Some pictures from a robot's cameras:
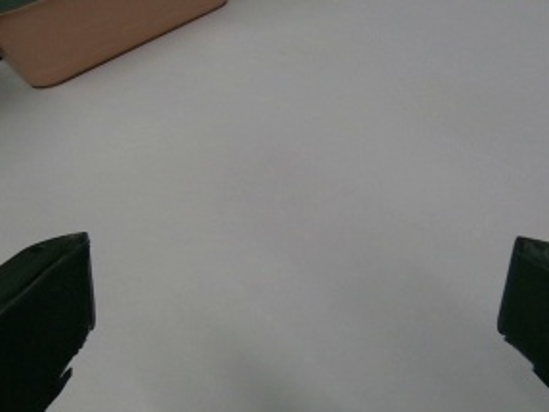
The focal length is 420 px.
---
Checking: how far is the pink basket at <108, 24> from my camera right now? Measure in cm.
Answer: 40.4
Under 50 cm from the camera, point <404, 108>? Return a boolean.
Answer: true
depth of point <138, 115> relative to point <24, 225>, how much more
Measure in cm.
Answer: 7.5
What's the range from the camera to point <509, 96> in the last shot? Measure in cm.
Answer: 27.3
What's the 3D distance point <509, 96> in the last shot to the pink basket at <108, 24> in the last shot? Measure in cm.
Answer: 35.8
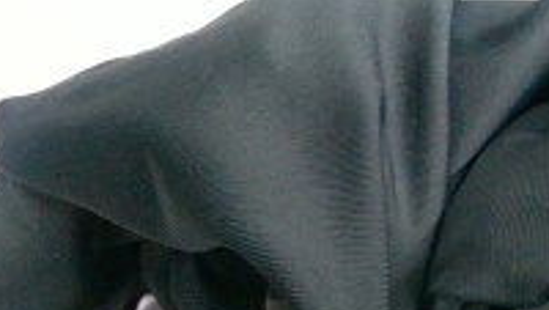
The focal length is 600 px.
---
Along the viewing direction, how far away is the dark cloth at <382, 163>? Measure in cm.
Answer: 8.3
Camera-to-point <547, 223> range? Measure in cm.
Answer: 7.7
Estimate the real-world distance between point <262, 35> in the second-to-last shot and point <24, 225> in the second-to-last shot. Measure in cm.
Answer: 27.7
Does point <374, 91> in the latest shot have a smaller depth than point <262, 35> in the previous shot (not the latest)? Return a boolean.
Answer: true
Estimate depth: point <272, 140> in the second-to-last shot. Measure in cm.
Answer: 28.2
